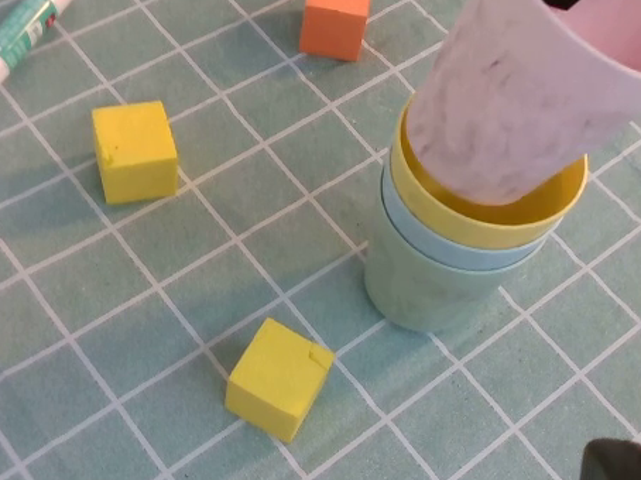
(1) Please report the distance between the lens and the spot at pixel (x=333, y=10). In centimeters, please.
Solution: Around 48.3 cm
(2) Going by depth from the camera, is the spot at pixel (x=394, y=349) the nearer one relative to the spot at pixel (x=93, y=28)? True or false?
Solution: True
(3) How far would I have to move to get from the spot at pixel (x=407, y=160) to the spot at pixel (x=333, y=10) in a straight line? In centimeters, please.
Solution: Around 17.9 cm
